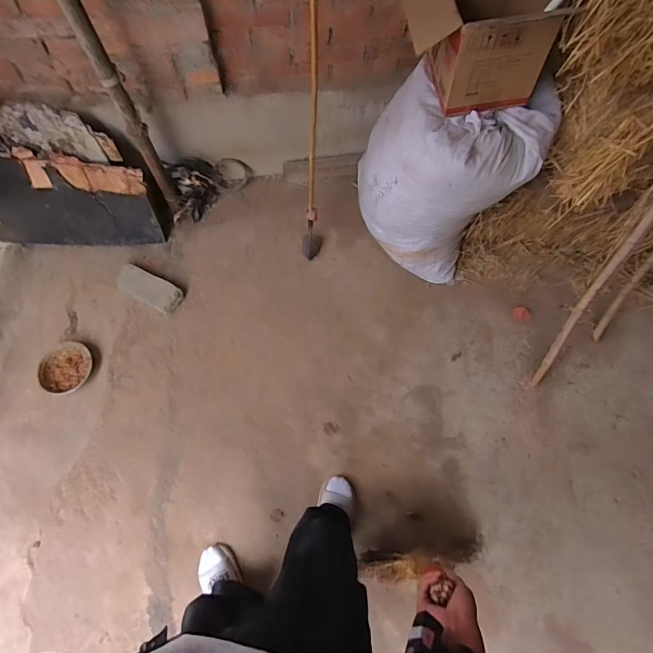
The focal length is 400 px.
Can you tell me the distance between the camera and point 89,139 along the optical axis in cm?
152.0

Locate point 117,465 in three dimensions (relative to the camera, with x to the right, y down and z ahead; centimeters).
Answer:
(-71.3, 47.5, 137.3)

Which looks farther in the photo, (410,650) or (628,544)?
(628,544)

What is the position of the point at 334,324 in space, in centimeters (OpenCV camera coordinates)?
(3.1, -0.6, 162.5)

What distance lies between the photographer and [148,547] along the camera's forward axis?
127.1 cm

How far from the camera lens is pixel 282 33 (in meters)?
1.231

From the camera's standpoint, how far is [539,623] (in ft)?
3.877

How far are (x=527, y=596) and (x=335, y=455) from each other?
2.306 ft

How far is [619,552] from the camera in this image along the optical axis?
1248 mm

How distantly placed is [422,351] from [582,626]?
3.036ft

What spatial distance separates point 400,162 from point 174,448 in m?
1.183

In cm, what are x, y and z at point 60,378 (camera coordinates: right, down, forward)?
(-100.7, 19.6, 152.4)

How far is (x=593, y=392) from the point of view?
141.3cm

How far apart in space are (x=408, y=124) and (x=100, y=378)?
4.838 ft

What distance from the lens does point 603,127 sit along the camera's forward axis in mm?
1040

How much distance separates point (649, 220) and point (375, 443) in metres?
0.982

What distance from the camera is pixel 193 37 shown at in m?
1.184

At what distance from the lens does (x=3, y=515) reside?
1331 millimetres

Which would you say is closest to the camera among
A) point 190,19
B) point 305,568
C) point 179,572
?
point 305,568

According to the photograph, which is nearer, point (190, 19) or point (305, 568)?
point (305, 568)

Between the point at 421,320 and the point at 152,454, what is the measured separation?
108.3 cm

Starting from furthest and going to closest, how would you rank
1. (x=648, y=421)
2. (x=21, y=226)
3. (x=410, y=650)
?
(x=21, y=226)
(x=648, y=421)
(x=410, y=650)

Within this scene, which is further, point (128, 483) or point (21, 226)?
point (21, 226)
